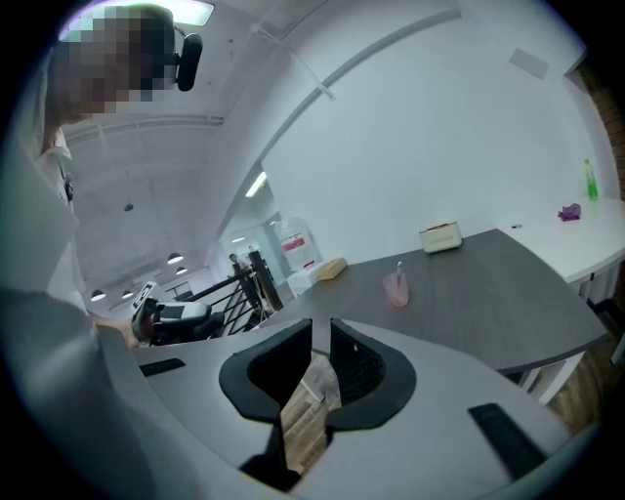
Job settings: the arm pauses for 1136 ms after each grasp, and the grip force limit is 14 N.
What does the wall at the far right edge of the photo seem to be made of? Brick
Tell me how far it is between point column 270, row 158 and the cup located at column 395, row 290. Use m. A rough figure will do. About 1.48 meters.
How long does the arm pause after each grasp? The arm pauses for 1136 ms after each grasp.
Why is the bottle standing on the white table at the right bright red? The bottle on the white table is actually bright green, not red.
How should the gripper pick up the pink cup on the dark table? Grip its sides gently and keep it upright.
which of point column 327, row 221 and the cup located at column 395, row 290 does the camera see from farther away Point column 327, row 221.
